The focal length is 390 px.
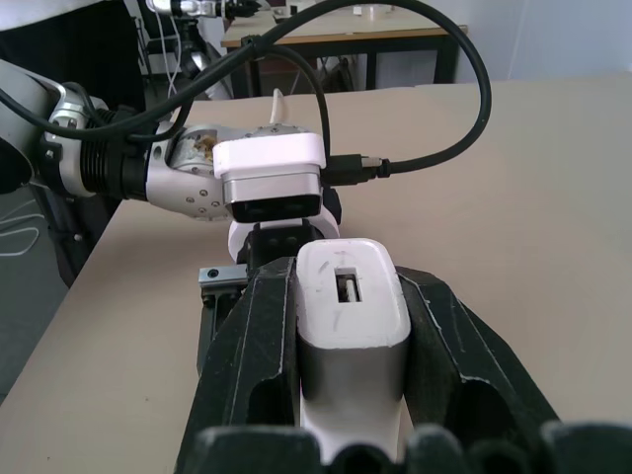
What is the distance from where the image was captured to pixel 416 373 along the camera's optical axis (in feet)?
0.240

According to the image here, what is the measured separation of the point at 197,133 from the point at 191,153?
16 mm

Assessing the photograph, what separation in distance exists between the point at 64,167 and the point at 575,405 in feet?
1.055

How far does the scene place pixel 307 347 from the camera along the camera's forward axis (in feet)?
0.238

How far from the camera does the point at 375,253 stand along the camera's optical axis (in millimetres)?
92

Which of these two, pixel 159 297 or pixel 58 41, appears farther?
pixel 58 41

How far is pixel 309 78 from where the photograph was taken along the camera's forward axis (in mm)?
215

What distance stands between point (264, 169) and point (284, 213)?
0.026m

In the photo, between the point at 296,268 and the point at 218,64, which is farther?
the point at 218,64

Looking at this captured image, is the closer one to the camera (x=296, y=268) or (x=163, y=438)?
(x=296, y=268)

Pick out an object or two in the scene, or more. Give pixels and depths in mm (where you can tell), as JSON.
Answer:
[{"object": "white charger", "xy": [350, 307], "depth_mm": 78}, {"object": "tan bench", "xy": [523, 216]}, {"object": "thick black cable", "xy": [437, 158]}]

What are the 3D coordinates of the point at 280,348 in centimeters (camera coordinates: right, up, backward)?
(-0.5, -1.7, -6.1)

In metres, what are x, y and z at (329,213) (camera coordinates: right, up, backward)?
(0.011, 0.014, -0.241)

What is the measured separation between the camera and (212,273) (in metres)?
0.198

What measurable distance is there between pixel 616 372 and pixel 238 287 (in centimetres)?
20.6

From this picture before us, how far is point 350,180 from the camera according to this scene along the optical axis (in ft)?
0.635

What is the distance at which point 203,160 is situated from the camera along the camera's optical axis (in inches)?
10.03

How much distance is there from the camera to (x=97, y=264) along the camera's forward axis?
309 millimetres
